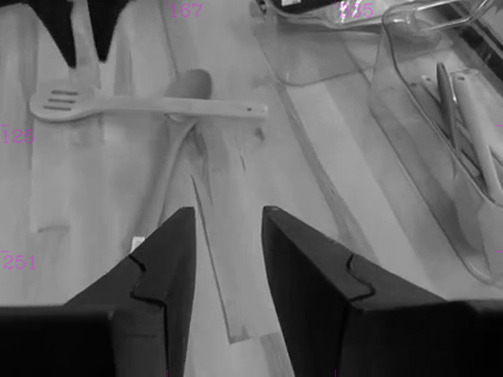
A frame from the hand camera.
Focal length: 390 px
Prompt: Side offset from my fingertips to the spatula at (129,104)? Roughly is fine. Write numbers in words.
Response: Left by ninety-one millimetres.

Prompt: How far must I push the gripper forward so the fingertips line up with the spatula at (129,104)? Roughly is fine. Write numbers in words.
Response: Three hundred forty-four millimetres.

